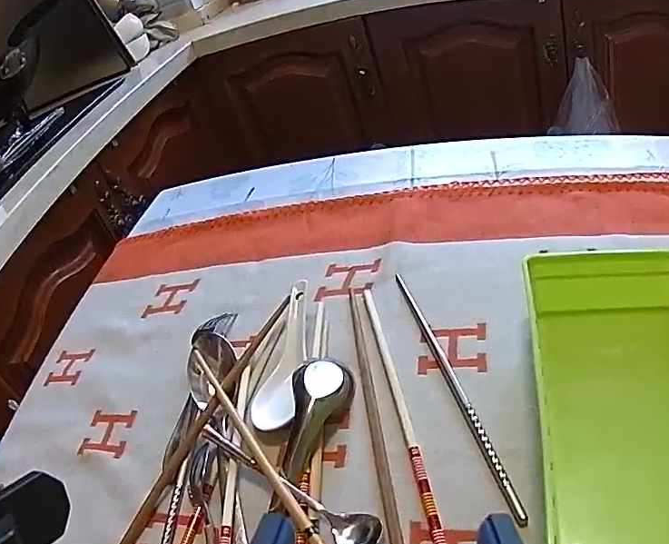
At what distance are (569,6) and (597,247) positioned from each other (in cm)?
71.3

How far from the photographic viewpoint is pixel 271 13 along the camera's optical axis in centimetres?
104.0

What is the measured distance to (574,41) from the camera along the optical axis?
0.926 m

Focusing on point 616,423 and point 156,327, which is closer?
point 616,423

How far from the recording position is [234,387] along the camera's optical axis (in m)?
0.380

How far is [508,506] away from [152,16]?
1.264 meters

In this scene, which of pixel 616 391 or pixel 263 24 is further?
pixel 263 24

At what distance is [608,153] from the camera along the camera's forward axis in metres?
0.521

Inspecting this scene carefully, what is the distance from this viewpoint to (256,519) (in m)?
0.302

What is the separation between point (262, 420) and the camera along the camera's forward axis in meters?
0.349

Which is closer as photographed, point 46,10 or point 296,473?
point 296,473

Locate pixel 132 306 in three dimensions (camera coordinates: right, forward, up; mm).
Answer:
(-196, 517, -27)

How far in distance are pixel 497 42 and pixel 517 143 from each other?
1.646 ft

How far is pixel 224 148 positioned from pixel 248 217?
0.651 metres

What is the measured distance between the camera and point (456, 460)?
298 mm

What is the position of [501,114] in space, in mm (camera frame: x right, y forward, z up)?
(324, 1054, 326)

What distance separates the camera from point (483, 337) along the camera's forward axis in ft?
1.200
